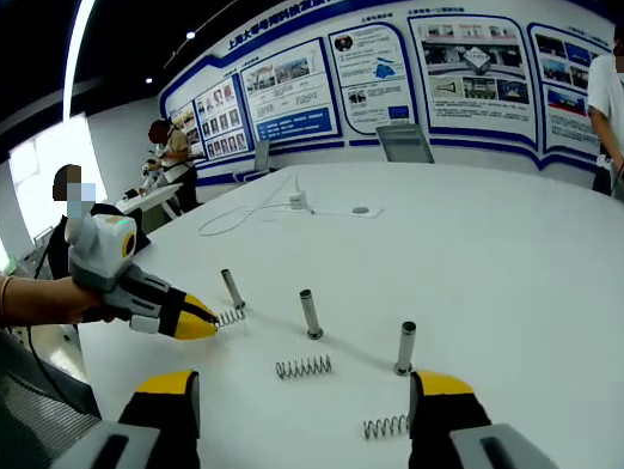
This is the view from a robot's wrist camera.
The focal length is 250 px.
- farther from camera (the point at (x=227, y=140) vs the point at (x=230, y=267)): point at (x=227, y=140)
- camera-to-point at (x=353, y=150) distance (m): 2.356
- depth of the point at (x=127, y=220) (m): 0.208
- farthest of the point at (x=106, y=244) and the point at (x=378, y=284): point at (x=378, y=284)
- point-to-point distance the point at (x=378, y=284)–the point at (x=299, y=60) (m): 2.603
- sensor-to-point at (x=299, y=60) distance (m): 2.128
